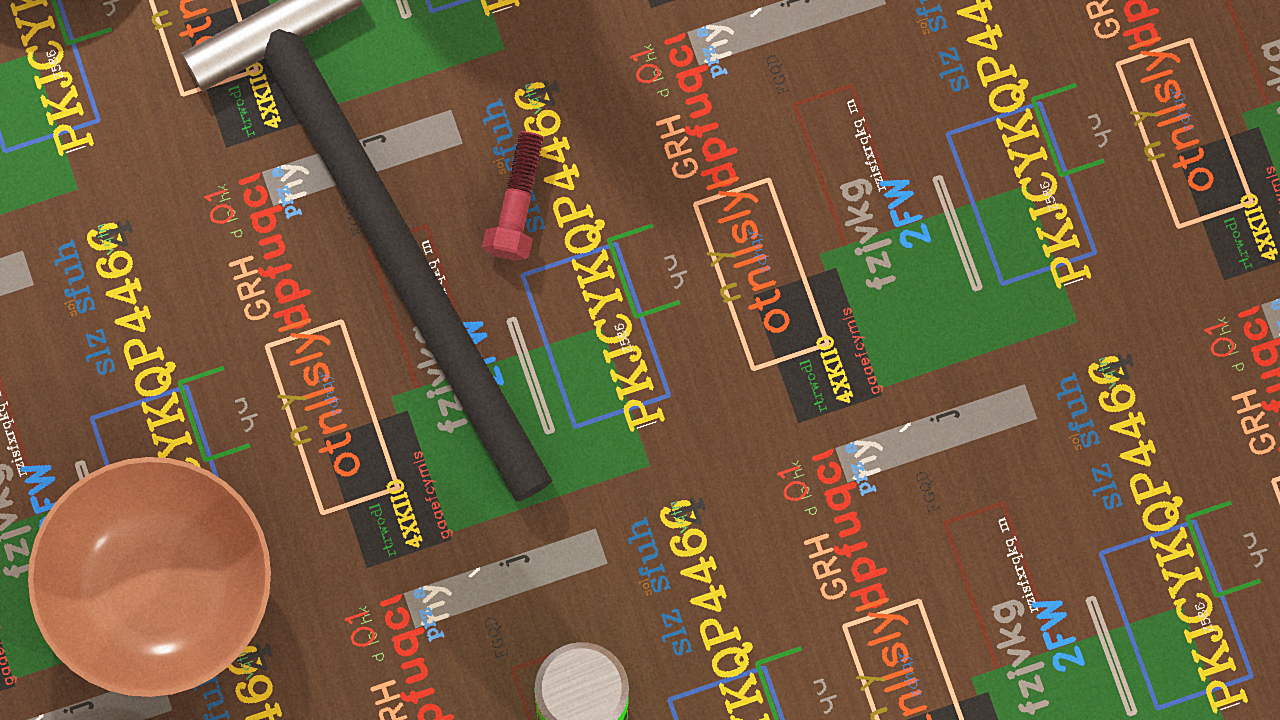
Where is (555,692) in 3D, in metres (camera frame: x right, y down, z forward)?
(-0.048, 0.187, 2.756)

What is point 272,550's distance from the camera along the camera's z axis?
2906 millimetres

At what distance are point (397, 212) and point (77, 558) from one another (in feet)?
0.919

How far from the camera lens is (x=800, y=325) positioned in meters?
2.936

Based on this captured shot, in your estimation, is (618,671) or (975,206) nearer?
(618,671)

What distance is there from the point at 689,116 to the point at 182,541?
0.398 meters

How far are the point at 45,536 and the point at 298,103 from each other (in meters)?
0.304

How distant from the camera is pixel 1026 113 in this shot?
9.721ft

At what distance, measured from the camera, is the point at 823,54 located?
2.969 meters

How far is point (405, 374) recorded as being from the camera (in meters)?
2.928

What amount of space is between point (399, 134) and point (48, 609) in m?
0.358

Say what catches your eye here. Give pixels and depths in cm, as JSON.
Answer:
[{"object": "hammer", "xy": [373, 215], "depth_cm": 292.1}, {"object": "bowl", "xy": [149, 576], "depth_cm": 289.8}]

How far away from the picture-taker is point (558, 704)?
2754 millimetres

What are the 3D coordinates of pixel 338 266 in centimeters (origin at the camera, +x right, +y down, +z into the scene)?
(-18.1, -5.6, 294.1)

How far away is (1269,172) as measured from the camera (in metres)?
2.957

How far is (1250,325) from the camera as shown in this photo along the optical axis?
115.67 inches
